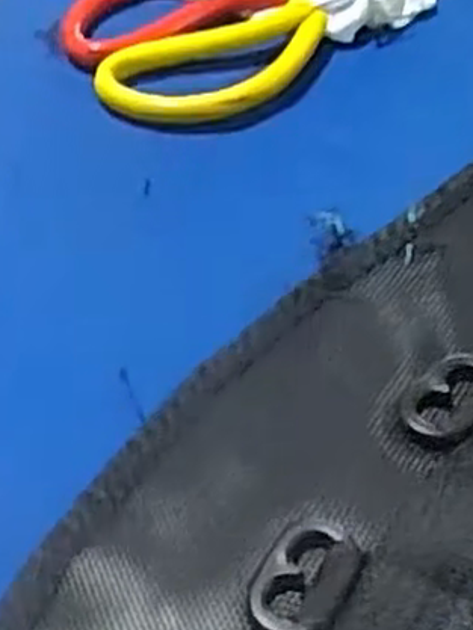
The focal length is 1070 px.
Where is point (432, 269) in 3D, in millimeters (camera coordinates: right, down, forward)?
(73, -17, 394)

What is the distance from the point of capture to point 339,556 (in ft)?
1.02

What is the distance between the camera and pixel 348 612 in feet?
0.98

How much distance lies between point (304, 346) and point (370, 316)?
0.090 feet

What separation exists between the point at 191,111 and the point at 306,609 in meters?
0.24

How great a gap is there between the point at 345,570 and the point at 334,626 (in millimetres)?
18

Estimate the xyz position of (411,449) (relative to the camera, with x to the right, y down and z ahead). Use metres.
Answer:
(0.056, 0.043, 0.339)

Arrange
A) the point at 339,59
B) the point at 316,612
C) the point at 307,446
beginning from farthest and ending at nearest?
the point at 339,59 → the point at 307,446 → the point at 316,612

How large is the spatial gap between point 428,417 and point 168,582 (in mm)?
99

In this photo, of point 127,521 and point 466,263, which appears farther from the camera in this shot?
point 466,263

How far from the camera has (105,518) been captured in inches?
12.88

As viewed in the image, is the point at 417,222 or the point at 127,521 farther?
the point at 417,222

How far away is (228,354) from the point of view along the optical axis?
14.75 inches

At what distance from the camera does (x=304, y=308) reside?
0.39 metres

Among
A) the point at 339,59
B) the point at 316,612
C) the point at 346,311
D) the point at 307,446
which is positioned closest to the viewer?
the point at 316,612

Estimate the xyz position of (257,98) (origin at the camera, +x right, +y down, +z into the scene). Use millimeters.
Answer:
(9, -92, 465)

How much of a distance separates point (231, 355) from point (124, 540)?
0.265 ft

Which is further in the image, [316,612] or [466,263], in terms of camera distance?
[466,263]

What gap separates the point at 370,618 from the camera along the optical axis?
298 mm

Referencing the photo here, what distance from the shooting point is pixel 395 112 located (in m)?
0.49

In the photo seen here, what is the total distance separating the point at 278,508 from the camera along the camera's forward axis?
32.5 cm

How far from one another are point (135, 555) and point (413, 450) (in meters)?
0.09

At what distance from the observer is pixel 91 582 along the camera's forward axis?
314 mm
